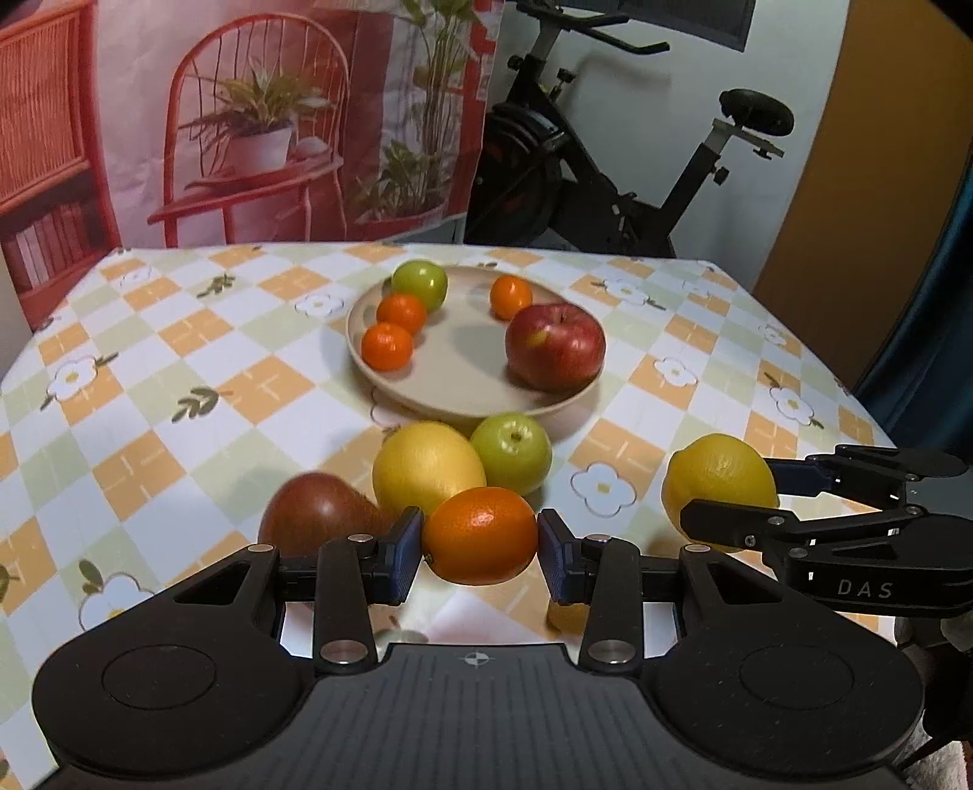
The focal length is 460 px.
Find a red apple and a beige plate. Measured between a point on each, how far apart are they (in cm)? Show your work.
Red apple: pixel (555, 344), depth ≈ 28.8 cm
Beige plate: pixel (454, 377), depth ≈ 33.0 cm
Difference in the image plane ≈ 6.9 cm
Depth difference = 33.0 - 28.8 = 4.2 cm
Distance = √(difference in the image plane² + depth difference²) = √(6.9² + 4.2²) = 8.1 cm
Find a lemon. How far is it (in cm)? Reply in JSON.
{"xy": [717, 467], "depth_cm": 18.9}
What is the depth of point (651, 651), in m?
0.194
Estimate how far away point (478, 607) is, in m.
0.212
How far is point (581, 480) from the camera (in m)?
0.280
